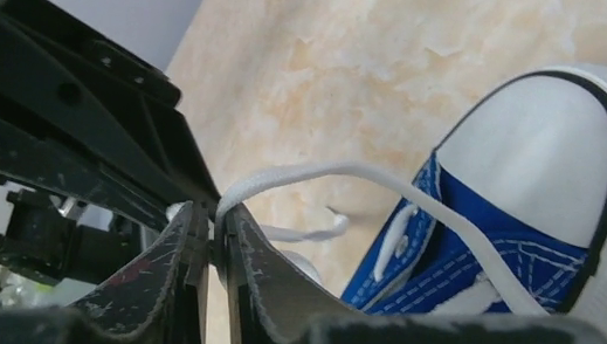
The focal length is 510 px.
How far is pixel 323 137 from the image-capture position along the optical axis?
34.6cm

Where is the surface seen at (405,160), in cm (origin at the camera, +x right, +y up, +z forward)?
(5.3, 0.6, 27.9)

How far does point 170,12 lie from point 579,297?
683 millimetres

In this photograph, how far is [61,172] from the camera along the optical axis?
16.5 centimetres

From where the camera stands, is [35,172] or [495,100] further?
[495,100]

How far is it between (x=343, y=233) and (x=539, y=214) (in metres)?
0.145

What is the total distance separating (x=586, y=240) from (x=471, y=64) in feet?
0.406

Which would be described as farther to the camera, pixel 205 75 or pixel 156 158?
pixel 205 75

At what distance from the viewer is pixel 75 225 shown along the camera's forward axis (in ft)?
1.789

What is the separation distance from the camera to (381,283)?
20.0 centimetres

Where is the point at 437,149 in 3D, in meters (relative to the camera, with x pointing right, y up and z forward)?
(0.054, 0.010, 0.217)

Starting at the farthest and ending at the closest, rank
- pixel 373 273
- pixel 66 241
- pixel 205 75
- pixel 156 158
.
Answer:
pixel 205 75, pixel 66 241, pixel 373 273, pixel 156 158

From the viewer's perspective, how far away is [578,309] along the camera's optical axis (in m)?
0.164

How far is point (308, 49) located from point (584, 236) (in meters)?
0.274

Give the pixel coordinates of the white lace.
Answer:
(387, 179)

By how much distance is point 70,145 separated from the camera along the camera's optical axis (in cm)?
16.7

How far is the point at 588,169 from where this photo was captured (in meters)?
0.162

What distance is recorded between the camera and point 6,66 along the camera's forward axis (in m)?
0.151
